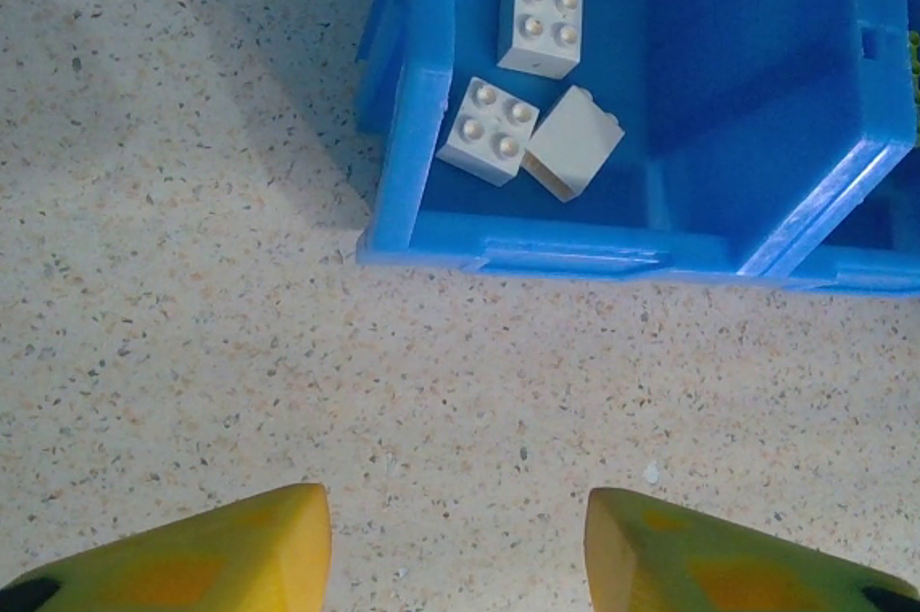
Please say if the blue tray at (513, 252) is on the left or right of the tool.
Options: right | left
right
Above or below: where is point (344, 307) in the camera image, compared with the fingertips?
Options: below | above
above
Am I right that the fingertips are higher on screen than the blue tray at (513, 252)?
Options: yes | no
no
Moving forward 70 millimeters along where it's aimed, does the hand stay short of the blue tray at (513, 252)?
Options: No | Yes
Yes
